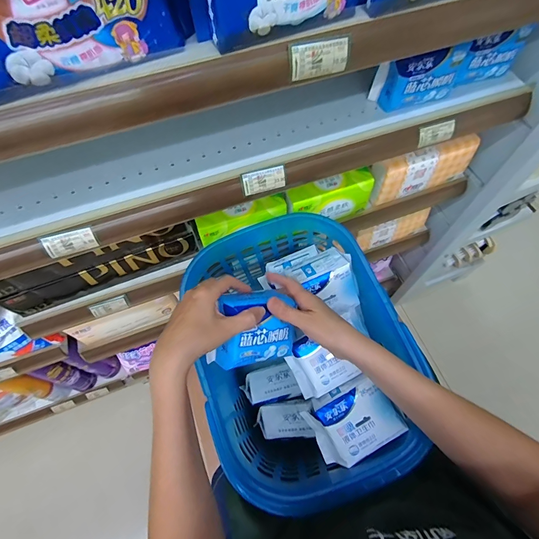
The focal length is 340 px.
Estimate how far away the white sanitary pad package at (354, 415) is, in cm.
48.2
